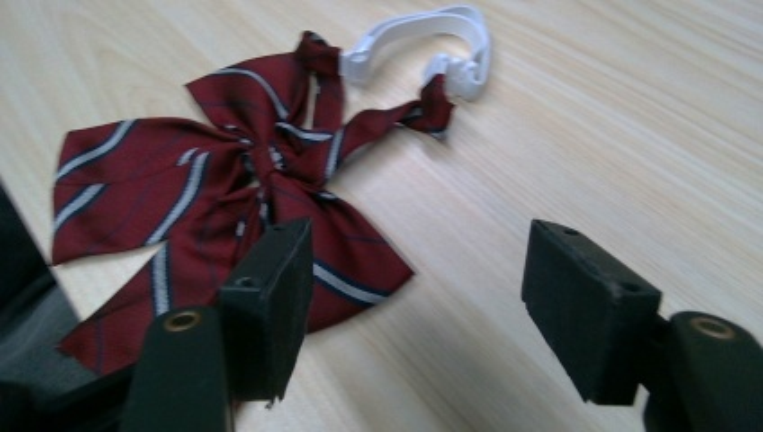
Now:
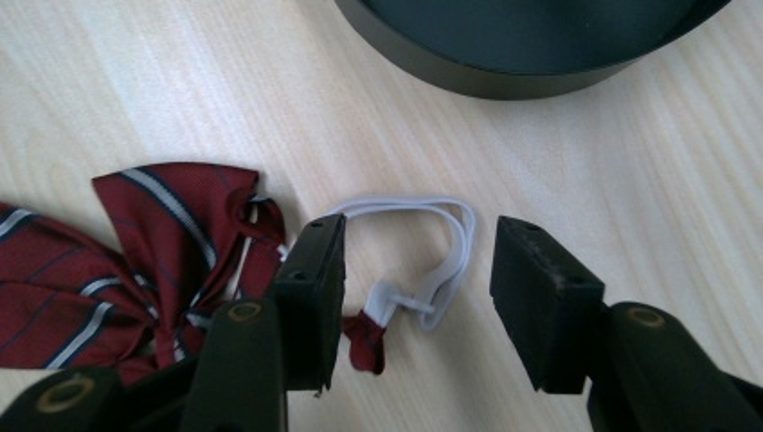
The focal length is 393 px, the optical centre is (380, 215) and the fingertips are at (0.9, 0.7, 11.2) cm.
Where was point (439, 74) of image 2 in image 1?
out of view
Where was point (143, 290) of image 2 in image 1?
[234, 130]
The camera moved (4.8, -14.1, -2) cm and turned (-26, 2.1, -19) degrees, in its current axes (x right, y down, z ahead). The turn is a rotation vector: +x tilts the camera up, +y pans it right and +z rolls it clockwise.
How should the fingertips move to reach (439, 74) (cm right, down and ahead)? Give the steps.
Same point in image 1: out of view, so can't triangulate
Depth ~ 12.7 cm
Right of the camera = (x - centre x) * depth / focal length = (439 - 380) * 12.7 / 393 = 1.9 cm
Down from the camera = (y - centre y) * depth / focal length = (74 - 215) * 12.7 / 393 = -4.6 cm
Offset = (right, down, depth) - fingertips = (1.9, -4.6, 12.7) - (0.9, 0.7, 11.2) = (1.0, -5.3, 1.5) cm
Between the fingers? no
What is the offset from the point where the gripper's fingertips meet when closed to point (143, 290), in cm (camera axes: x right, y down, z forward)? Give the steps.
Same point in image 1: (234, 130)
Lens distortion: small
Corrected for the turn = (234, 130) rotated by (26, -2.1, 19) degrees = (255, -160)
Shift in y = -160 - 290 = -450 px
Pixels from centre = -160 - 215 = -375 px
Depth = (focal length * move down - pixels from centre * move ahead) / shift = (393 * (-14.1) - (-375) * (-2)) / (-450) = (-5541.3 - 750) / (-450) = -6291.3 / (-450) = 14.0 cm
Right of the camera ~ -8.6 cm
Down from the camera ~ 2.7 cm
Offset = (right, down, depth) - fingertips = (-8.6, 2.7, 14.0) - (0.9, 0.7, 11.2) = (-9.5, 2.0, 2.8) cm
Between the fingers? no
